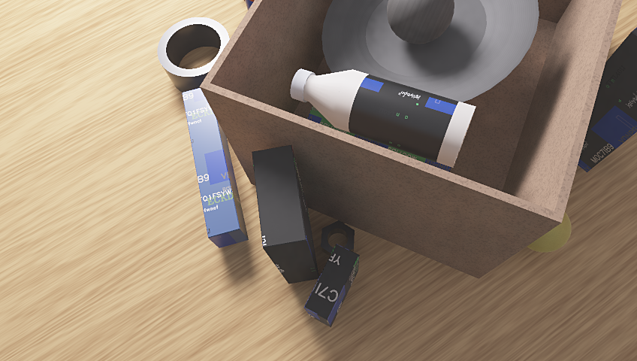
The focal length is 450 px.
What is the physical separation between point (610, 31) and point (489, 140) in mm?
220

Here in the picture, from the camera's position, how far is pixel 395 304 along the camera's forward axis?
51.7 centimetres

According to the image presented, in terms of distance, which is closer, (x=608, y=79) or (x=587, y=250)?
(x=608, y=79)

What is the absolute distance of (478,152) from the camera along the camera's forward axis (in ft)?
1.90

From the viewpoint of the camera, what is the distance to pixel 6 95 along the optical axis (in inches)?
26.11

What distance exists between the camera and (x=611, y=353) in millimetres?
484

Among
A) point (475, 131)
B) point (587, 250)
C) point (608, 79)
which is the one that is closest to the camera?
point (608, 79)

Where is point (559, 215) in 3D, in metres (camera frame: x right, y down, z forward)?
(0.171, 0.025, 0.321)

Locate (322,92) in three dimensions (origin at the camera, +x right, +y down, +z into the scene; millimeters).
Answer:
(4, -82, 418)

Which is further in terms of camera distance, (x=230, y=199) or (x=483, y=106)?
(x=483, y=106)

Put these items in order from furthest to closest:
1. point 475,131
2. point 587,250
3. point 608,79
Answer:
point 475,131 → point 587,250 → point 608,79

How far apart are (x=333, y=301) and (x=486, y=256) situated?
157 millimetres

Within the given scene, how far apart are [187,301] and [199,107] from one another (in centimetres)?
24.0

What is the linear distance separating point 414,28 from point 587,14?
0.19 metres

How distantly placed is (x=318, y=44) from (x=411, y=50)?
0.545 feet

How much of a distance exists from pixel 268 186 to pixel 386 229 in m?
0.17

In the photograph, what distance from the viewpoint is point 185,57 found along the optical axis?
669 mm

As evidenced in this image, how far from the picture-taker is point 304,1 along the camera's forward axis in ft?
1.67

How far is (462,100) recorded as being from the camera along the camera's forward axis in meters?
0.43

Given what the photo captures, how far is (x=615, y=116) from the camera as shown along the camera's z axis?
18.65 inches

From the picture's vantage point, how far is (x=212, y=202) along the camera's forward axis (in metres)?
0.53

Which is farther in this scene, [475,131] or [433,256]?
[475,131]

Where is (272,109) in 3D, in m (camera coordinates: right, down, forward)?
(-0.038, -0.058, 0.369)
